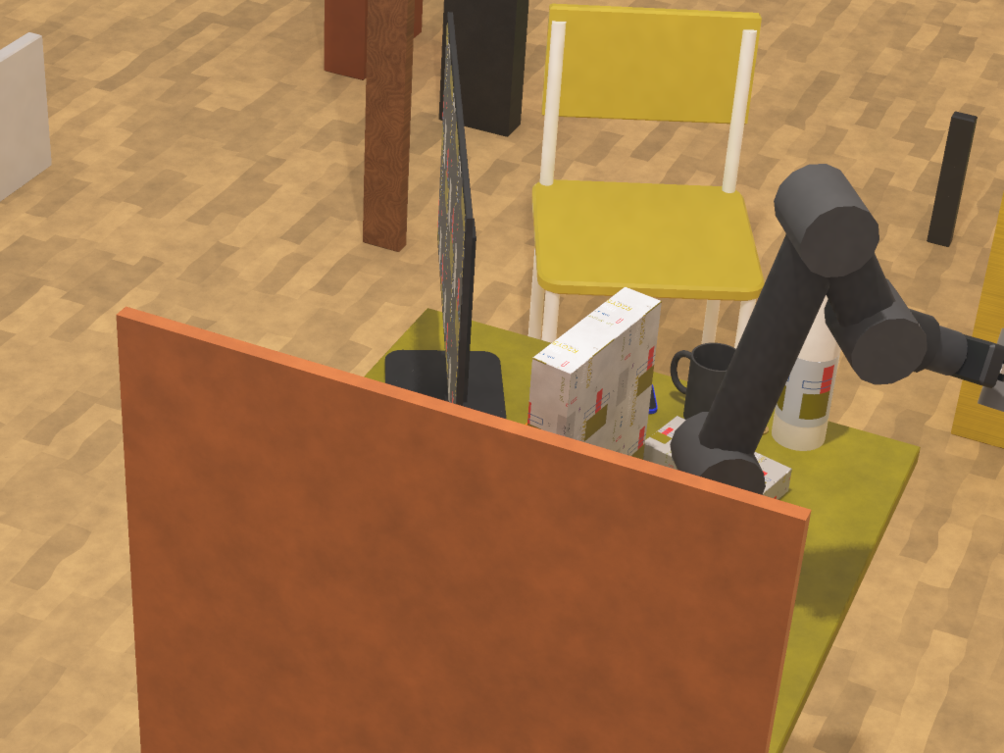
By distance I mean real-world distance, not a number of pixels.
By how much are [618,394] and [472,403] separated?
34.8 centimetres

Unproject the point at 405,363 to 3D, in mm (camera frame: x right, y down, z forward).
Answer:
(-141, -19, 2979)

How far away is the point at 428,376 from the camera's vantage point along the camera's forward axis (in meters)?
2.955

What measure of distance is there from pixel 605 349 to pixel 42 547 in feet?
5.580

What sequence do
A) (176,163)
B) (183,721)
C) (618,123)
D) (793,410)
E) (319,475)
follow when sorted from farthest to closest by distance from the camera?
(618,123), (176,163), (793,410), (183,721), (319,475)

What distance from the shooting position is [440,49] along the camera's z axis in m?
5.824

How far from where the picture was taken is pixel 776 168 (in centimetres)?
532.9

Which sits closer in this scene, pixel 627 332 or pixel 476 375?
pixel 627 332

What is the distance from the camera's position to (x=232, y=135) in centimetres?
530.7

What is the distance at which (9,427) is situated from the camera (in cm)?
417.3

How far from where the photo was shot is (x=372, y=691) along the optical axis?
239.3 cm

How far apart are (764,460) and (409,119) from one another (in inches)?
83.22

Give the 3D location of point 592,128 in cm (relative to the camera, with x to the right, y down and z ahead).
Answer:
(24.3, -66.4, 545.9)

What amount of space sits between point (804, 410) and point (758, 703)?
2.462 feet

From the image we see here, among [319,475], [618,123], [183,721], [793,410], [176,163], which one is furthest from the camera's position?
[618,123]

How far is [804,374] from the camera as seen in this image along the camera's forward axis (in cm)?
279.9

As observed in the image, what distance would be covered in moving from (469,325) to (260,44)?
3.143 m

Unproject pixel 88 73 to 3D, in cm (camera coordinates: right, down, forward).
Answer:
(-113.0, -83.0, 556.8)

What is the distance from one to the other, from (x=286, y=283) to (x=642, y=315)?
222.5 centimetres

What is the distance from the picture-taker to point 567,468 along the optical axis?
2.105m

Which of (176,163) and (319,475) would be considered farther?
(176,163)

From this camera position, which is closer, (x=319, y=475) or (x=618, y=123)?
(x=319, y=475)

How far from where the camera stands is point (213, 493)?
2.336 meters
